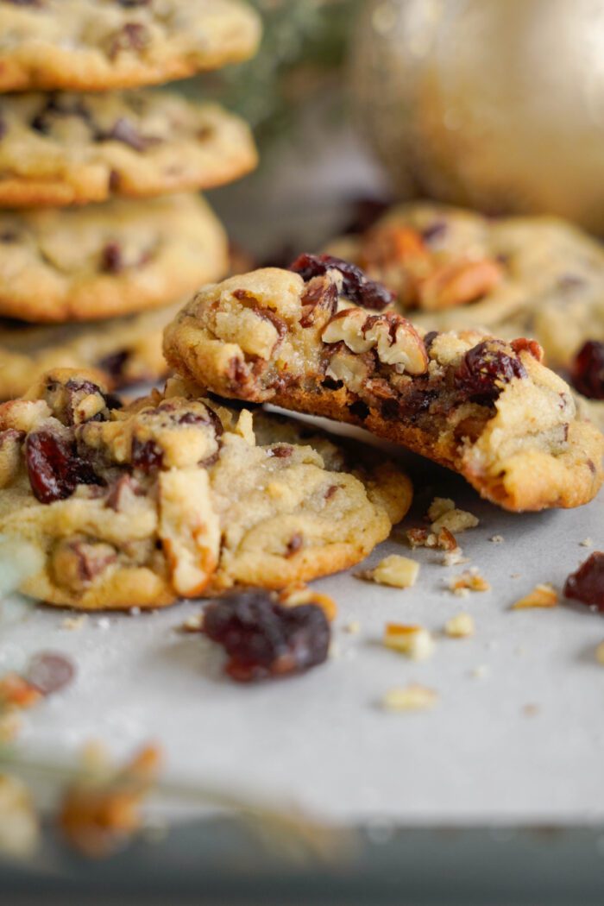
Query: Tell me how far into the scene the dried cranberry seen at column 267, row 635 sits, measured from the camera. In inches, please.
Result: 7.8 inches.
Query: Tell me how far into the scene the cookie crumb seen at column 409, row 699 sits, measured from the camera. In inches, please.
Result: 7.7 inches.
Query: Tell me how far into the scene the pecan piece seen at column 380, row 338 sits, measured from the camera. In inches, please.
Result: 9.1 inches.
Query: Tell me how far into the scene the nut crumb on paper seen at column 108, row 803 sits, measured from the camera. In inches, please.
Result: 7.0 inches.
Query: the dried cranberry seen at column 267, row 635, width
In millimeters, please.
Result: 10 millimeters.
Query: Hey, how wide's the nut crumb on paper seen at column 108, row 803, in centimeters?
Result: 0.9 centimeters.
